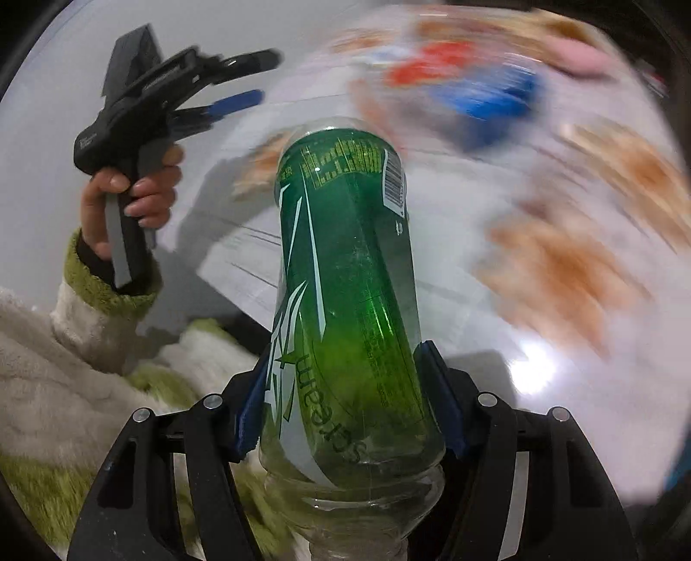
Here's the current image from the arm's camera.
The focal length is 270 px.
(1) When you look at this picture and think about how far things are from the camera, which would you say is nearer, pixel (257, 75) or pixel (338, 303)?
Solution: Pixel (338, 303).
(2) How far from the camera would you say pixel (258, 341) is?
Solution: 17.7 cm.
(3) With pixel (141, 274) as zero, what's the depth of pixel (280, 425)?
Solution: -8.1 cm.
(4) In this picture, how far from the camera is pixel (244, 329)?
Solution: 18.7 cm.
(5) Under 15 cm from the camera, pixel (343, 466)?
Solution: Yes.
